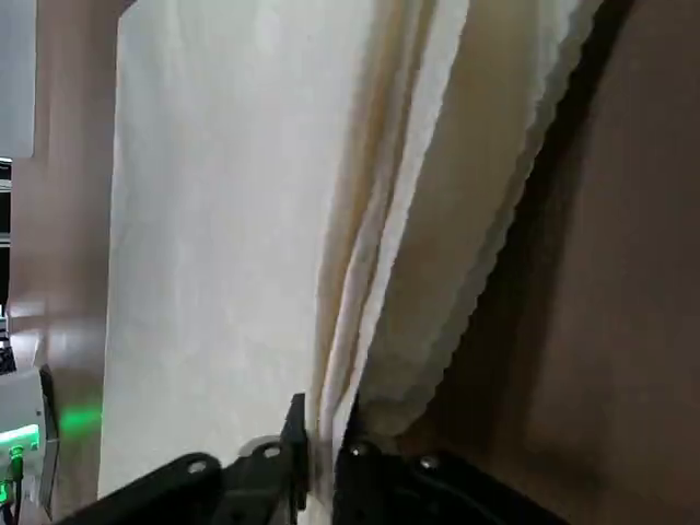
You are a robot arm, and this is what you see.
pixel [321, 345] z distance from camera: 0.121 metres
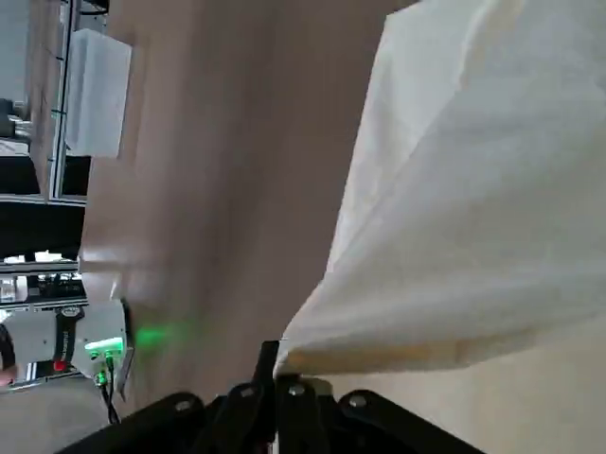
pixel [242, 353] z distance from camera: 0.492 metres
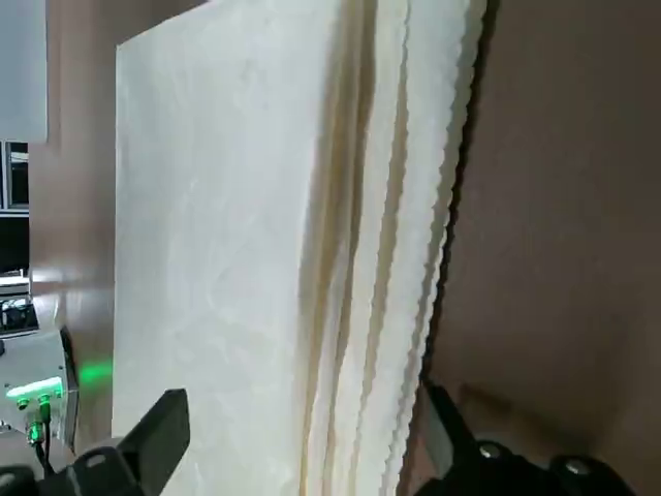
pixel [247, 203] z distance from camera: 0.235 metres
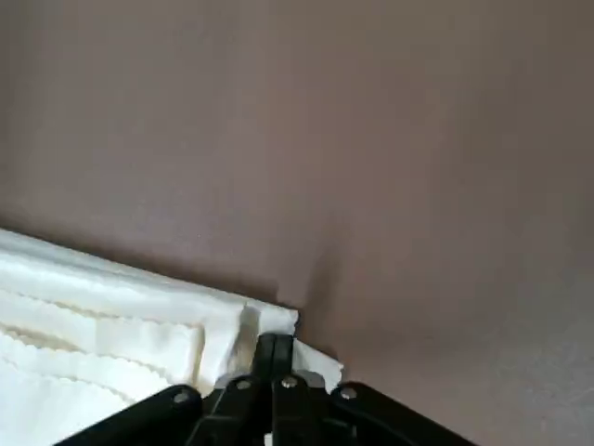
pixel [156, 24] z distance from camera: 0.153 metres
